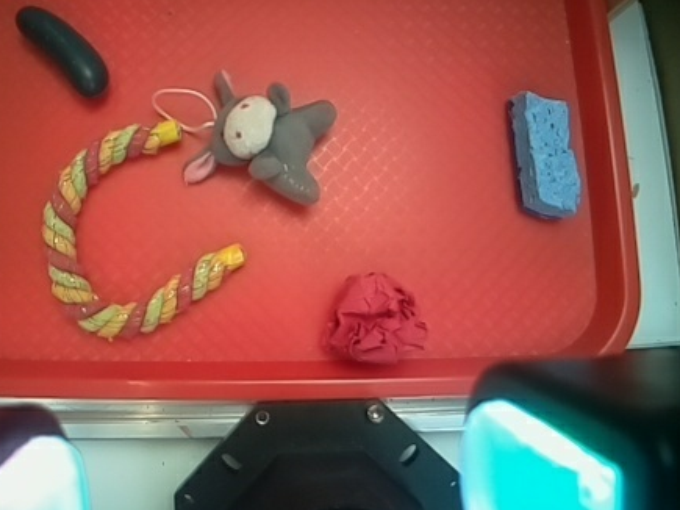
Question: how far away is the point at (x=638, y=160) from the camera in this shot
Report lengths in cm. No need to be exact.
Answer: 33

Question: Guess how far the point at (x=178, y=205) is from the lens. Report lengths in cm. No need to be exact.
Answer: 28

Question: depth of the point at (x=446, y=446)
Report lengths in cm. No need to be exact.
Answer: 30

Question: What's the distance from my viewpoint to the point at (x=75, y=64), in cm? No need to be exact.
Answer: 27

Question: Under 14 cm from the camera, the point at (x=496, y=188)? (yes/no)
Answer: no

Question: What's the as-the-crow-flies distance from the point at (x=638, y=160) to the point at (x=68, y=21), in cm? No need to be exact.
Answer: 36

